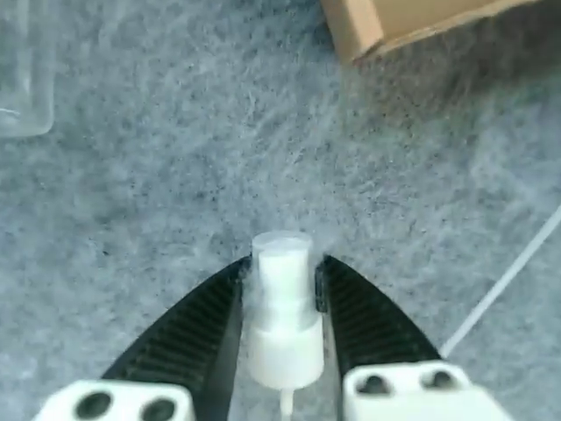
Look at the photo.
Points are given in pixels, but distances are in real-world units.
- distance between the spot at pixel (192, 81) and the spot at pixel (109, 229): 63 millimeters.
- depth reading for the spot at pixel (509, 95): 130 millimeters.
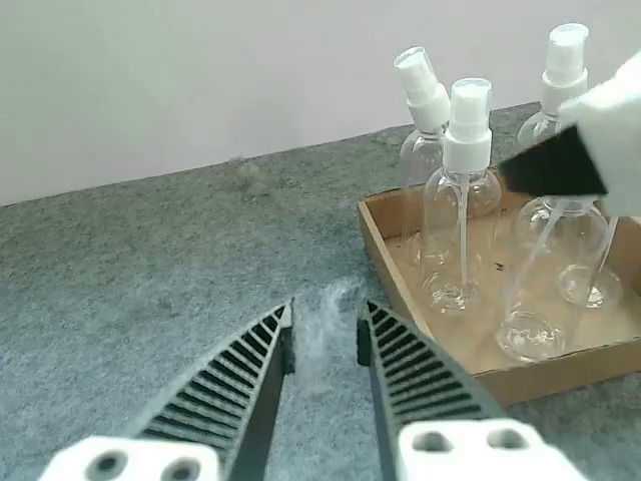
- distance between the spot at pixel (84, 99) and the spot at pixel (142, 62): 67 millimeters.
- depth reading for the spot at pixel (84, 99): 423 millimeters.
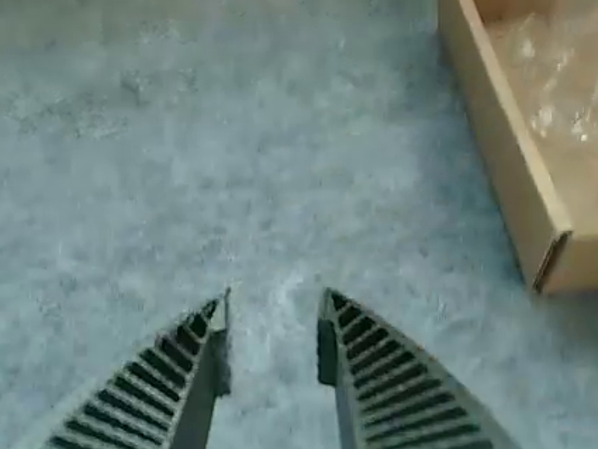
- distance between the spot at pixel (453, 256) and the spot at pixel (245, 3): 185 millimeters.
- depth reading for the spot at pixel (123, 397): 97 millimeters.
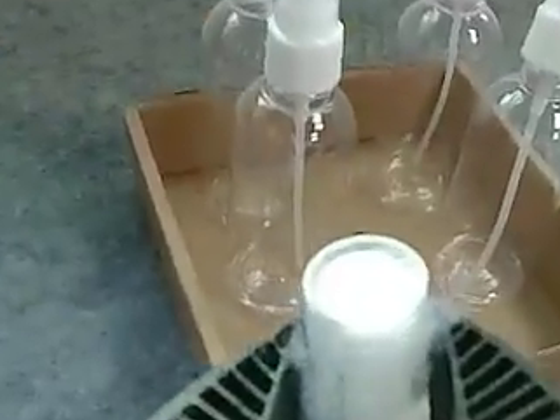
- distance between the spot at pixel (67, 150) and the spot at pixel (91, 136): 15 millimeters.
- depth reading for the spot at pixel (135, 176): 405 millimeters.
